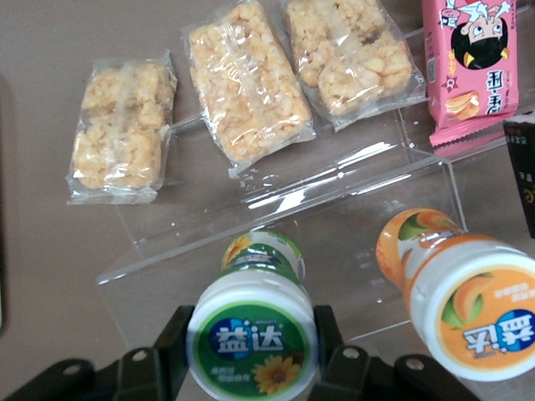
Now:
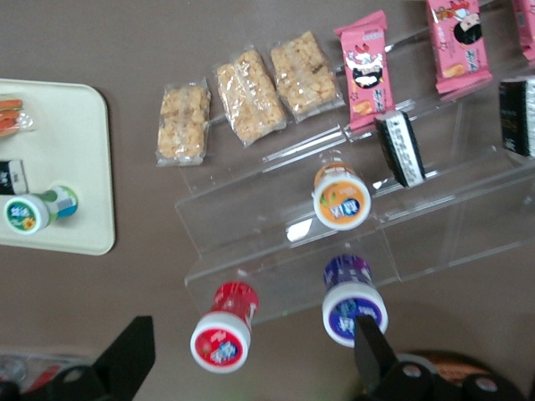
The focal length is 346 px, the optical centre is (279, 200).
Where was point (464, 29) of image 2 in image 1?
out of view
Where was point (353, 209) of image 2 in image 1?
[522, 334]
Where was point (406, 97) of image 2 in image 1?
hidden
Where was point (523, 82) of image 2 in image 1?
out of view
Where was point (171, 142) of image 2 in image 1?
[97, 159]
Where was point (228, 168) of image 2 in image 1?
[203, 207]
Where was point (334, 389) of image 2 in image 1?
out of view
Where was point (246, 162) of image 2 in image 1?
[234, 197]
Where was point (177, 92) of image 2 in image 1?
[115, 72]
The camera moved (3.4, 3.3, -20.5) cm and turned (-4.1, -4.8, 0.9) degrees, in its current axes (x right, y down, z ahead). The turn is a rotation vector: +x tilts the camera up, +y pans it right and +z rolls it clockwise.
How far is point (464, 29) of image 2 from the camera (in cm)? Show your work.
Match in image 1: out of view, so can't triangulate
Estimated depth ≈ 37.2 cm
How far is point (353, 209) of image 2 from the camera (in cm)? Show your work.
Match in image 1: (522, 334)
Lens distortion: small
Corrected for the turn = (522, 334) rotated by (4.1, 4.8, -0.9) degrees = (563, 310)
Disparity in x = 563 − 353 = 210 px
Pixels from centre = 563 − 279 = 284 px
Depth = (focal length × move right − pixels from centre × move ahead) / disparity = (346 × 3.4 − 284 × (-20.5)) / 210 = (1176.4 − (-5822)) / 210 = 6998.4 / 210 = 33.3 cm
